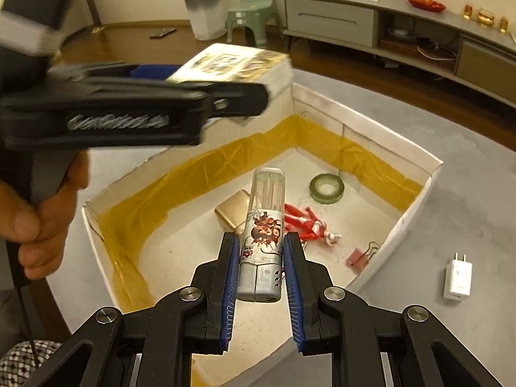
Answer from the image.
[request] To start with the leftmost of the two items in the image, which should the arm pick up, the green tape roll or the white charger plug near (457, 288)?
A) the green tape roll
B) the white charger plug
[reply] A)
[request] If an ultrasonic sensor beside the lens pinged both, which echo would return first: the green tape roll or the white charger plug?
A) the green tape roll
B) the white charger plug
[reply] B)
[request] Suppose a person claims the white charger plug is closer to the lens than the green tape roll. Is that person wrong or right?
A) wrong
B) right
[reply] B)
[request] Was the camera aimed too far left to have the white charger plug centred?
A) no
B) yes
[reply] B)
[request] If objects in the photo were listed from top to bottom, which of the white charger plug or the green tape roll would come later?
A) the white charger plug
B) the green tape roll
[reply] A)
